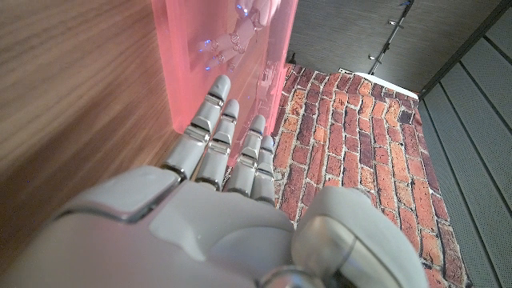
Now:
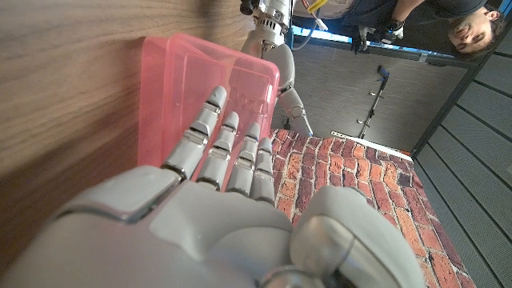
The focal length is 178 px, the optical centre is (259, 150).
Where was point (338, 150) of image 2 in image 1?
[344, 86]
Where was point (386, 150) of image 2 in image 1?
[393, 87]
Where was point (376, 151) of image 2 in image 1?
[383, 88]
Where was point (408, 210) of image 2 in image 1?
[402, 145]
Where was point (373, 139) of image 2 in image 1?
[382, 77]
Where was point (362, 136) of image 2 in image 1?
[372, 73]
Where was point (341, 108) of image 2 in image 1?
[353, 41]
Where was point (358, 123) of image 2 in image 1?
[370, 59]
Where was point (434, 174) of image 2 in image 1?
[437, 114]
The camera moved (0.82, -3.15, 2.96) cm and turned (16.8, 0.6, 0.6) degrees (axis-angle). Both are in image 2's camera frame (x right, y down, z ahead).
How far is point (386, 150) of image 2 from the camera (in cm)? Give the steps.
Same point in image 1: (393, 87)
Lens distortion: small
With the camera's turn undone = (393, 87) rotated by (-16.8, -0.6, -0.6) degrees = (382, 141)
Disparity in y = 141 - 150 = -9 px, too small to triangulate
Depth: about 106.8 cm
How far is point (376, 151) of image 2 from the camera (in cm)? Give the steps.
Same point in image 1: (383, 88)
Lens distortion: small
With the camera's turn undone = (383, 88) rotated by (-16.8, -0.6, -0.6) degrees = (373, 142)
Disparity in y = 142 - 151 = -9 px, too small to triangulate
Depth: about 104.5 cm
